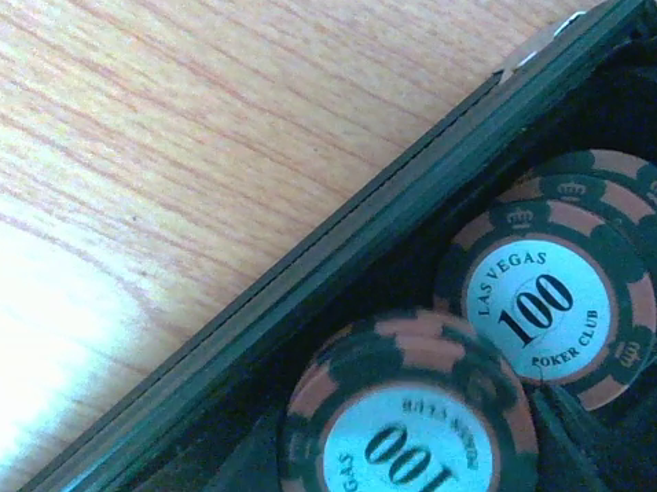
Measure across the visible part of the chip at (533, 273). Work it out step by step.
Physical size ≈ 3.8 cm
Edges: (471, 222), (642, 365)
Apparent size = √((642 − 471)² + (365 − 222)²) = 223 px
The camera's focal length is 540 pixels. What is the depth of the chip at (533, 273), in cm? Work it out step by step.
Depth = focal length × physical size ÷ apparent size = 540 × 3.8 ÷ 223 = 9.2 cm
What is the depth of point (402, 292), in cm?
10.1
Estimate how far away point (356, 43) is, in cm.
10.5
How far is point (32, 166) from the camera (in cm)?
9.4
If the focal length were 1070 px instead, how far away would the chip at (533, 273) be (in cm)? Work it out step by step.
Depth = focal length × physical size ÷ apparent size = 1070 × 3.8 ÷ 223 = 18.2 cm
